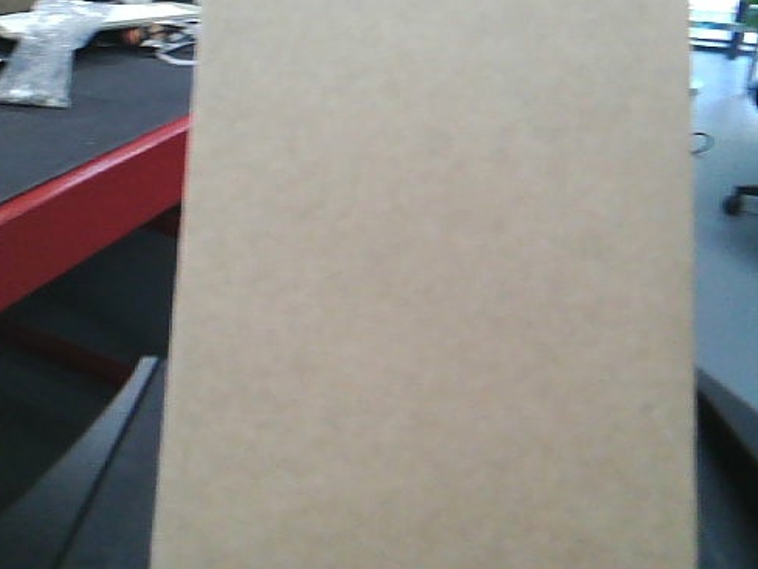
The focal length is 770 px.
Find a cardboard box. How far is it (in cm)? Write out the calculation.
Location: (431, 206)
Endpoints: (182, 221), (692, 221)
Apparent size = 692 − 182 = 510 px
Actual size ≈ 5.1 cm
Distance from the camera = focal length × actual size ÷ apparent size = 770 × 5.1 ÷ 510 = 7.7 cm
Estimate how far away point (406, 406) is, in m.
0.07
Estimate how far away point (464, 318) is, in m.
0.07
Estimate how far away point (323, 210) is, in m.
0.08
